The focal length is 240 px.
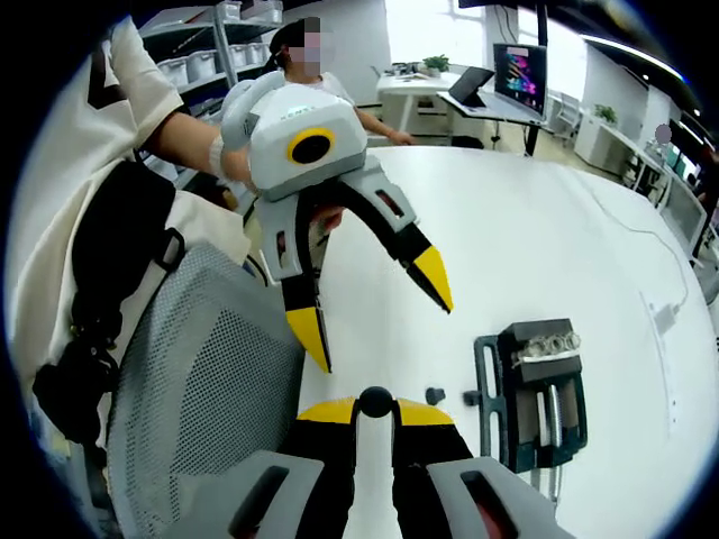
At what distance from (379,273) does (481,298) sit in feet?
0.432

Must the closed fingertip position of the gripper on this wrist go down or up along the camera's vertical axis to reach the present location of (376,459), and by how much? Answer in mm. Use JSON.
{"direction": "down", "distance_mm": 101}

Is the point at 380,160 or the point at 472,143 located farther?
the point at 472,143

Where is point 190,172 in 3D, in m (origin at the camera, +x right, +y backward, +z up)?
(-0.964, -0.881, 0.605)

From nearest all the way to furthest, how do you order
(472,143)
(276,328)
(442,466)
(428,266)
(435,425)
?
(442,466) < (435,425) < (428,266) < (276,328) < (472,143)

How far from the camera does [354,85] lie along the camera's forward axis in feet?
9.391

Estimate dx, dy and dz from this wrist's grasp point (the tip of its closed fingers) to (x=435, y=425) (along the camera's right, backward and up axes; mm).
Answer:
(20, 46, 8)

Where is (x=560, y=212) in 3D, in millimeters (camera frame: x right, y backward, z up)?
(373, -349, 146)

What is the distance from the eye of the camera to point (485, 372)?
214mm

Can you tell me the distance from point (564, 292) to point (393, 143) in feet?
3.302

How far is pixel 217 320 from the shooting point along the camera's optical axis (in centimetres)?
19.3

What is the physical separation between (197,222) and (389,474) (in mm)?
303

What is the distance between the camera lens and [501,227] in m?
0.334

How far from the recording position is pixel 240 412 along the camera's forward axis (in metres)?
0.193

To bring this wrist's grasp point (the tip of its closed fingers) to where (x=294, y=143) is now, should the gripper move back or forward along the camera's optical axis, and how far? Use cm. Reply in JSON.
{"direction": "back", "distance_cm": 2.5}

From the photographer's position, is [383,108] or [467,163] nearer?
[467,163]

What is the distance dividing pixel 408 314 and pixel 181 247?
0.801 feet

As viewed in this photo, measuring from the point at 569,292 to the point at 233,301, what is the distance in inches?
16.50

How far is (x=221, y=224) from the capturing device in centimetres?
21.7

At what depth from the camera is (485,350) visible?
9.01 inches

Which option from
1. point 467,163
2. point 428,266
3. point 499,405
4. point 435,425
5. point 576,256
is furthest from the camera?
point 467,163

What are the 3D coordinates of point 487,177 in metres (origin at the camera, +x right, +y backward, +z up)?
(0.240, -0.421, 0.227)

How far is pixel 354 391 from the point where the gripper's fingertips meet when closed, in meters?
0.109

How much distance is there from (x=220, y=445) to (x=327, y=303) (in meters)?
0.208

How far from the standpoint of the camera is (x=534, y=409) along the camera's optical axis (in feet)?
0.542

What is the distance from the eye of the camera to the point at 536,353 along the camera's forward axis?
6.88 inches

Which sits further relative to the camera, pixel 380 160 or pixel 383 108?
pixel 383 108
